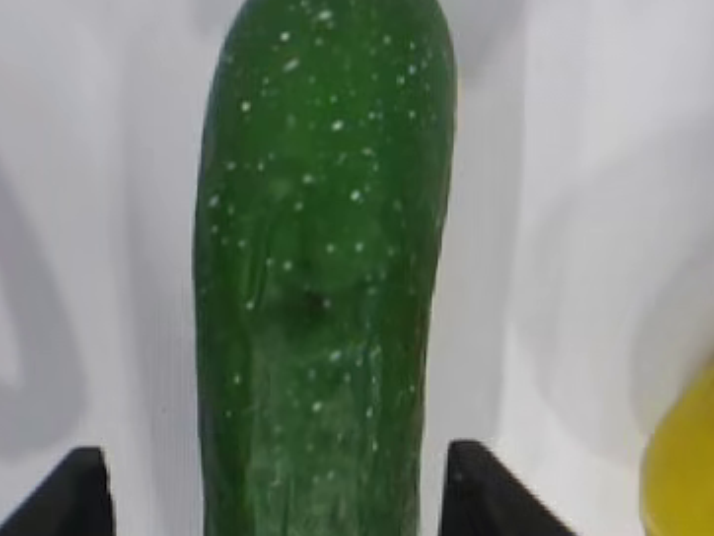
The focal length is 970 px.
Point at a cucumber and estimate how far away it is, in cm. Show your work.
Position in the image: (318, 363)
Edge pixels: (198, 368), (423, 384)
Size in pixels = sqrt((423 - 198)**2 + (384 - 368)**2) = 226 px
Actual size ~ 4.3 cm
Distance = focal length * actual size / size in pixels = 970 * 4.3 / 226 = 18.5 cm
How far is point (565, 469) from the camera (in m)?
0.21
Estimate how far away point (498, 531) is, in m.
0.09
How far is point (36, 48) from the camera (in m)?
0.22
